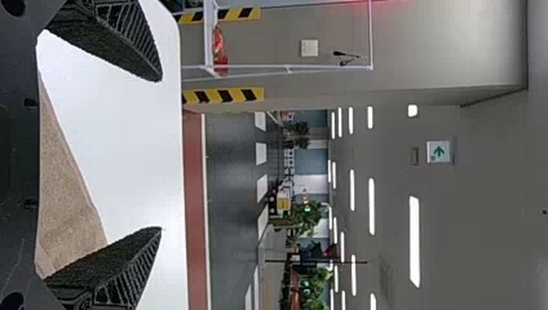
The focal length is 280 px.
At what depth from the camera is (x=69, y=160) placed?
325 millimetres

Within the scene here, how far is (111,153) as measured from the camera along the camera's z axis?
41.1cm

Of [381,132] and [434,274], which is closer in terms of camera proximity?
[434,274]

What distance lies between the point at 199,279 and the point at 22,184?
321.5 cm

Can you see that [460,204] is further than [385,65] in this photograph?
Yes

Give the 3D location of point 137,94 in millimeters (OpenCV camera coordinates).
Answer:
(-235, -102, 480)

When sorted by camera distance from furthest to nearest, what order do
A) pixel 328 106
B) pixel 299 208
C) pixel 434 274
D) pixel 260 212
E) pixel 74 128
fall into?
1. pixel 299 208
2. pixel 260 212
3. pixel 434 274
4. pixel 328 106
5. pixel 74 128

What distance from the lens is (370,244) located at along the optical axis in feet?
22.084

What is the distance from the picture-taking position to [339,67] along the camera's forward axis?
6.408 ft

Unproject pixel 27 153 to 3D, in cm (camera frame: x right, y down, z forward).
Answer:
(-9.1, 0.0, 10.3)

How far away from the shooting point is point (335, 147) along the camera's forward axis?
861.0cm

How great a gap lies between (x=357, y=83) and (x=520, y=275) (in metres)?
1.968

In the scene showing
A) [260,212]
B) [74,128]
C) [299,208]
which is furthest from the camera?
[299,208]

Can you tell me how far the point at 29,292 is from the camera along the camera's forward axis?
0.108 m

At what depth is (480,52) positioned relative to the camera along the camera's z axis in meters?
2.025

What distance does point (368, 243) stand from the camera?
6.771 metres

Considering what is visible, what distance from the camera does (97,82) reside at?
38.5 cm

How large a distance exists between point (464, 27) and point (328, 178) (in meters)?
7.588

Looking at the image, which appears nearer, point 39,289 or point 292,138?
point 39,289

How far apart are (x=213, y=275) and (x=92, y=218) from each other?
3405 millimetres

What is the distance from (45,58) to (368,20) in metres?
2.148

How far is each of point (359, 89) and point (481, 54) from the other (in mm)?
902

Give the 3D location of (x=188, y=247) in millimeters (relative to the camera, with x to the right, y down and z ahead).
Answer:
(-822, 895, 2666)
